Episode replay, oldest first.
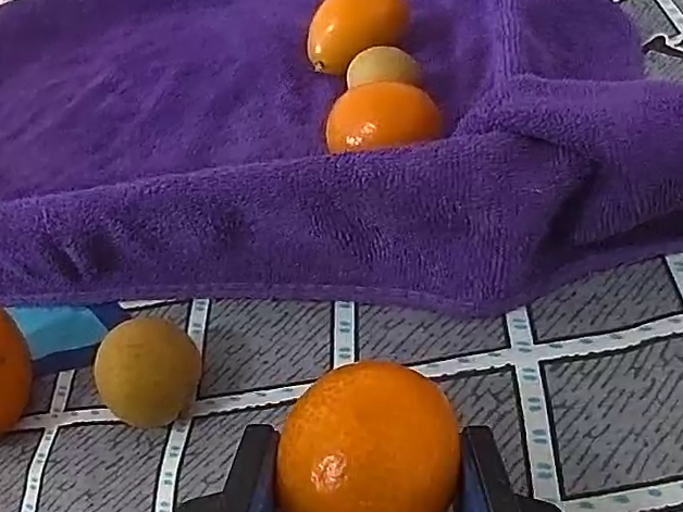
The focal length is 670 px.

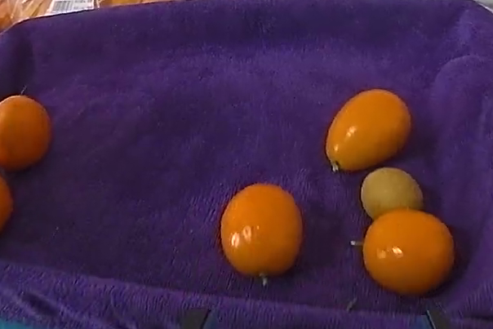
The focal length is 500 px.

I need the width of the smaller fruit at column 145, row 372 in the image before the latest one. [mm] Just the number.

27

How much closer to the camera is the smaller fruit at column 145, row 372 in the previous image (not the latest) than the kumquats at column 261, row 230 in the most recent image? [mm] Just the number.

31

